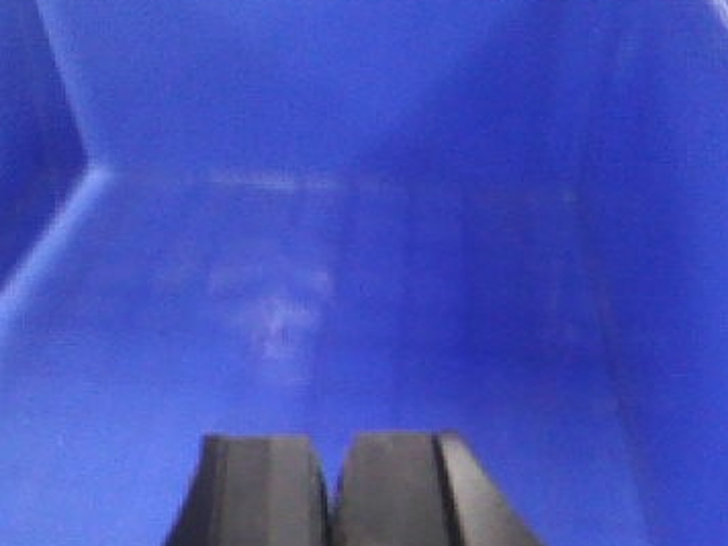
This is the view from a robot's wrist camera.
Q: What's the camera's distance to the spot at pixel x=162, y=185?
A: Maybe 57.5 centimetres.
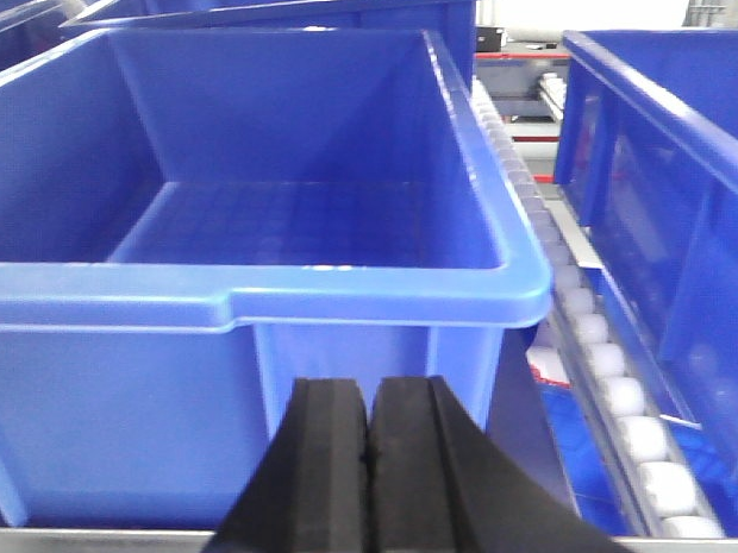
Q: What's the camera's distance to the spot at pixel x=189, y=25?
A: Maybe 63.9 centimetres.
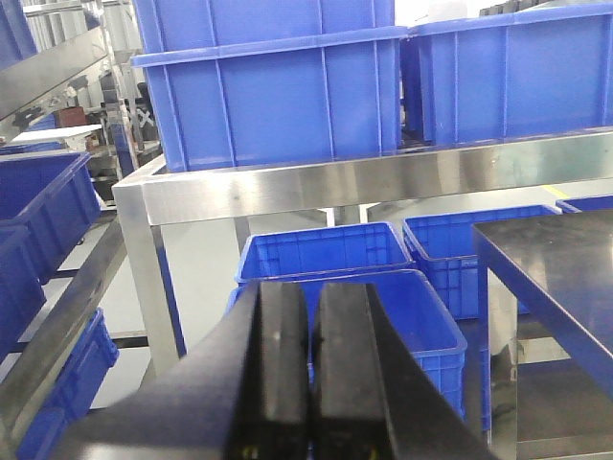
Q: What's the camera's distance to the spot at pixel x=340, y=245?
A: Maybe 142.1 centimetres.
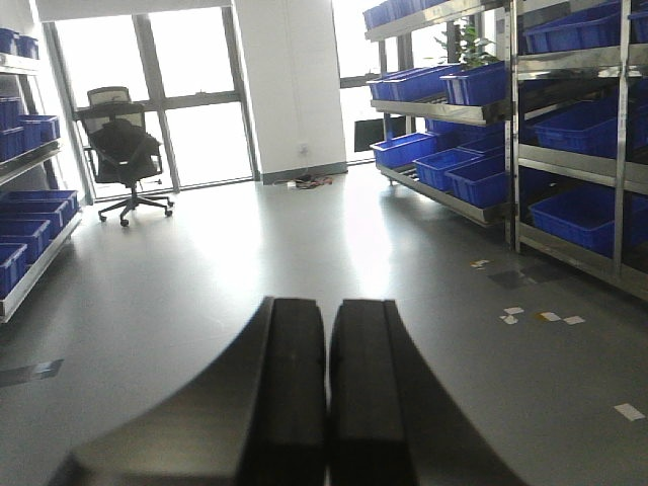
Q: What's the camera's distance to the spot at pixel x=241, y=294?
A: Maybe 250.3 centimetres.
